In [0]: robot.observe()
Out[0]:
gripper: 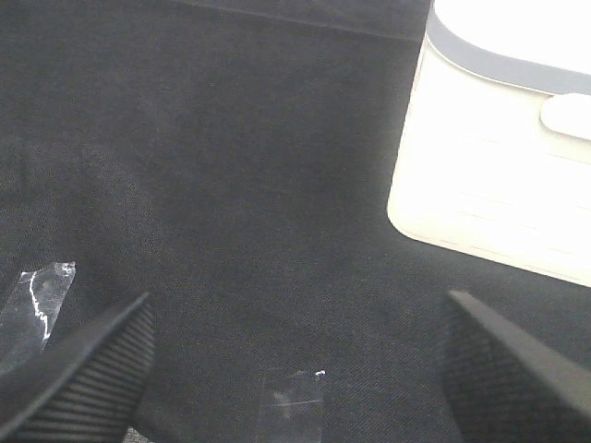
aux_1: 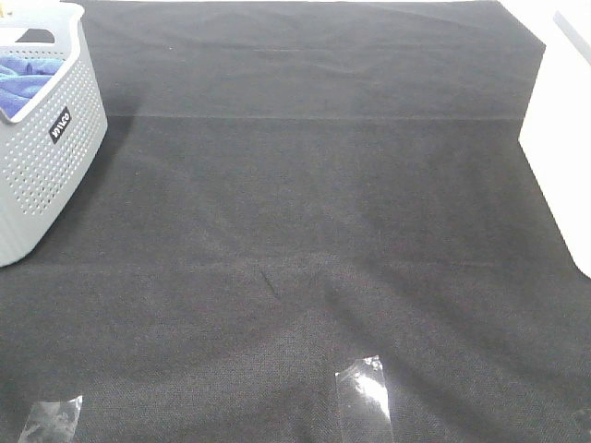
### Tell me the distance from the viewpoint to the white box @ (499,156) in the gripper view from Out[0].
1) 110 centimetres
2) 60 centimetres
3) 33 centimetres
3

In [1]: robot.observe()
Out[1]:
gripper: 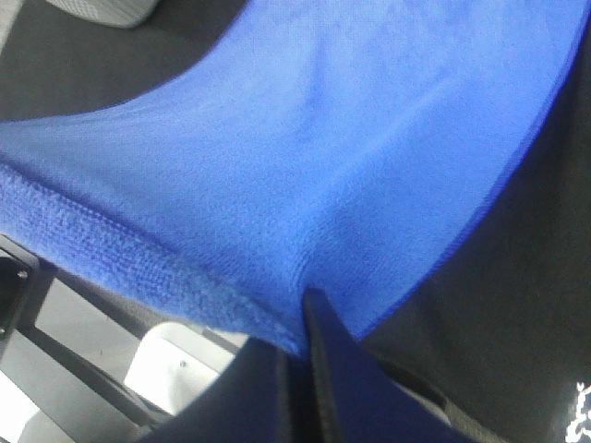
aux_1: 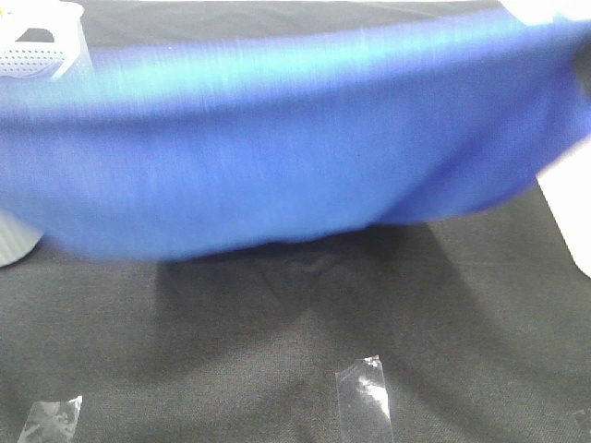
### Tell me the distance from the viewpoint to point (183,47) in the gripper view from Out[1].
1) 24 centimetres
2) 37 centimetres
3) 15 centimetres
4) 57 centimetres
4

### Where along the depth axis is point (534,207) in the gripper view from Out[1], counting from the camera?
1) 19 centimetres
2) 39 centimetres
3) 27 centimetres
2

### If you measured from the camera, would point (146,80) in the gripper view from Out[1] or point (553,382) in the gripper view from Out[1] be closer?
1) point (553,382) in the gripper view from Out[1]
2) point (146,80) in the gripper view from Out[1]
1

